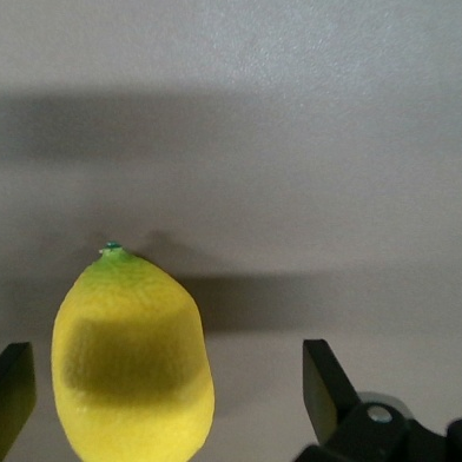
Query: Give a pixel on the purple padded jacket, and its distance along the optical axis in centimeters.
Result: not in this picture
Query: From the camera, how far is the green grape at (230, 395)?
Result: no green grape visible
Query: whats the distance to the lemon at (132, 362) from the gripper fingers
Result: 1.5 centimetres
